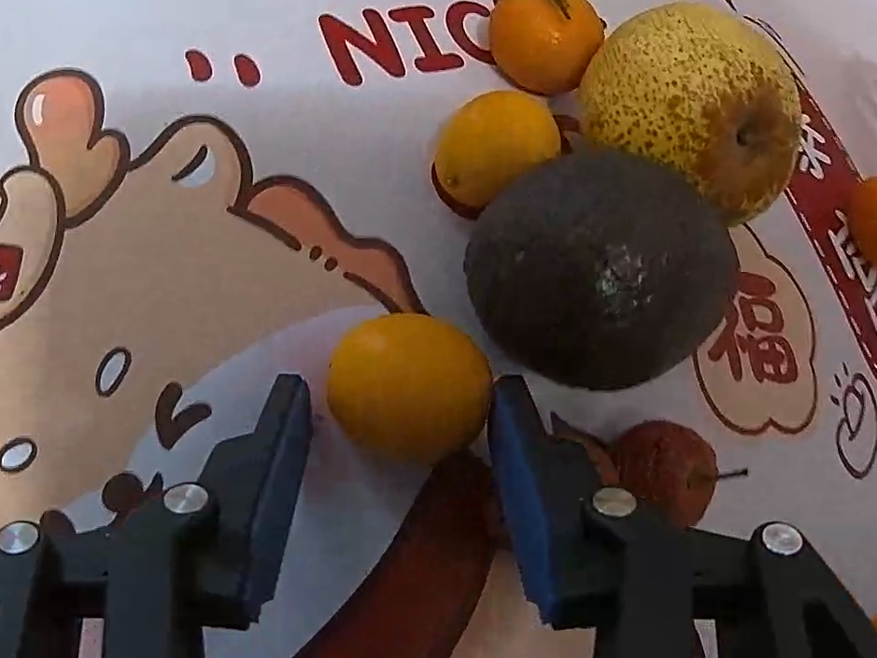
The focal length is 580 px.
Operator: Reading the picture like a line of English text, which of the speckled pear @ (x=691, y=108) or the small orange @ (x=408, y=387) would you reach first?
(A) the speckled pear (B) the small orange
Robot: B
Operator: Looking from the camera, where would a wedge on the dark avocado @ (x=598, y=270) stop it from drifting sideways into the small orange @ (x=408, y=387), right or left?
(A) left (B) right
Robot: A
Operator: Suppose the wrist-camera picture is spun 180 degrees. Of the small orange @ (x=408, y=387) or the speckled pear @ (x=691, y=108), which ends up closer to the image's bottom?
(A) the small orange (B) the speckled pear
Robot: B
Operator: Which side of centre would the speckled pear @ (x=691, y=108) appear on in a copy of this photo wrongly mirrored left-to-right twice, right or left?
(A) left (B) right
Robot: B
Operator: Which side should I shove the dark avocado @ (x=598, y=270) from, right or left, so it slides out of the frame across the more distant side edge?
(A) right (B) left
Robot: A
